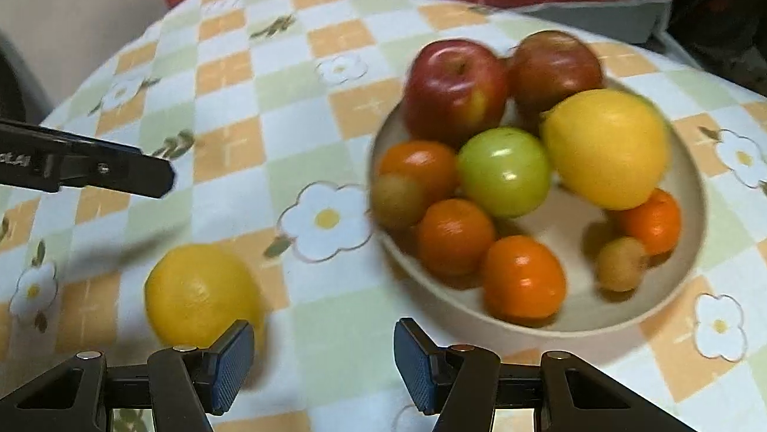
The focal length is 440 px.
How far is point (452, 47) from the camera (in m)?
0.226
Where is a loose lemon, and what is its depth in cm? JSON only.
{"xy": [200, 293], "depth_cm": 18.6}
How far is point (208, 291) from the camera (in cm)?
18.7
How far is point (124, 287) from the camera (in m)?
0.262
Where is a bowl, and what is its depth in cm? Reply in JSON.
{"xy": [694, 190], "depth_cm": 17.7}
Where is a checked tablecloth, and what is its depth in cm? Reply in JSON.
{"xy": [250, 90], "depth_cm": 35.3}
